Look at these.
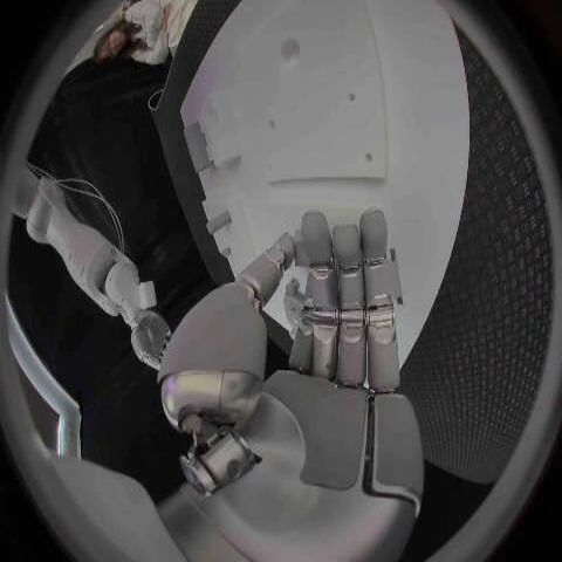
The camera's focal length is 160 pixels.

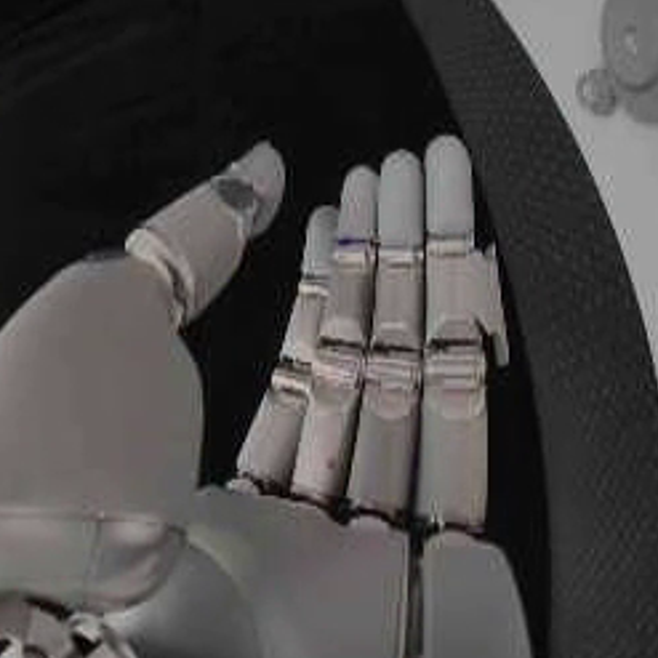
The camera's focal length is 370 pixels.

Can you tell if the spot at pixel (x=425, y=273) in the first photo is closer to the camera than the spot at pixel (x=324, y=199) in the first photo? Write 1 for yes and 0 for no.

1

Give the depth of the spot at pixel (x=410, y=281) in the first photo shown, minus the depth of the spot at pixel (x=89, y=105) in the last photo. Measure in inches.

-27.0 inches

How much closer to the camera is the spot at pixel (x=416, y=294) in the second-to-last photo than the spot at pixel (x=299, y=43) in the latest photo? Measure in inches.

27.5 inches

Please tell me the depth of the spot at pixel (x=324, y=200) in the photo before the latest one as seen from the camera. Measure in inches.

4.5 inches

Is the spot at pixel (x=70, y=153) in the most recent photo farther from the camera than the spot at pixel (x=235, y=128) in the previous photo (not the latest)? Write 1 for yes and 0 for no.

1

